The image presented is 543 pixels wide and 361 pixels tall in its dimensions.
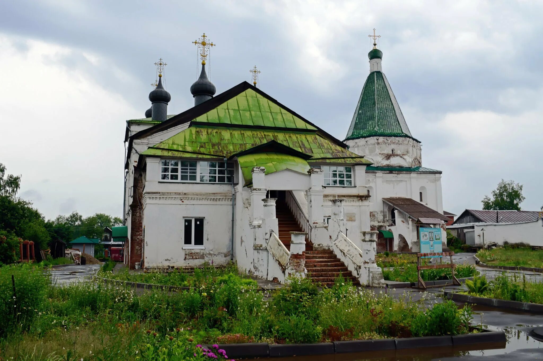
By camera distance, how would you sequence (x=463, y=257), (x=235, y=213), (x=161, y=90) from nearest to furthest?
(x=235, y=213) → (x=463, y=257) → (x=161, y=90)

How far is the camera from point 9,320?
21.5 ft

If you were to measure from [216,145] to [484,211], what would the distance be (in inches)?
1465

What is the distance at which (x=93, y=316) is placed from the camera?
7.57m

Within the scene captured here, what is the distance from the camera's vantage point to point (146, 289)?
10.7 metres

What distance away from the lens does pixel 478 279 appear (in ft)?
37.6

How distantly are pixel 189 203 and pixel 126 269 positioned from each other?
398cm

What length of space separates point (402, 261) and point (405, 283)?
21.6ft

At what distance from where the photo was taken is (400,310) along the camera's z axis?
7.63 metres

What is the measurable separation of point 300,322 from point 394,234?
3090cm

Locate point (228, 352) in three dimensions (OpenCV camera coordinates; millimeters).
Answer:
(-620, 2480, 6273)

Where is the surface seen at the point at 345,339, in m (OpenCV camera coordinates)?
(1.17, 2.51, 6.88)

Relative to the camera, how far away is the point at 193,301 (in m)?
7.83

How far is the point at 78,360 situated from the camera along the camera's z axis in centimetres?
488

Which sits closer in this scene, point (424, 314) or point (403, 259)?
point (424, 314)

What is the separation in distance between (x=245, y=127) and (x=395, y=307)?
1568 cm

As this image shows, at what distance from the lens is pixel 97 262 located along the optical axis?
43562 millimetres

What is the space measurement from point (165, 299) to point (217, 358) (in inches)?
129

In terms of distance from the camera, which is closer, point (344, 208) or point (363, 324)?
point (363, 324)

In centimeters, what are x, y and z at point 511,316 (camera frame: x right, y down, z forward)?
(503, 286, 916)

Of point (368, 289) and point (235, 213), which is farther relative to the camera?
point (235, 213)

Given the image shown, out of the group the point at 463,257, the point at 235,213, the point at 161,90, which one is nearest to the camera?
the point at 235,213

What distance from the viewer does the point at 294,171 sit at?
18.2 m
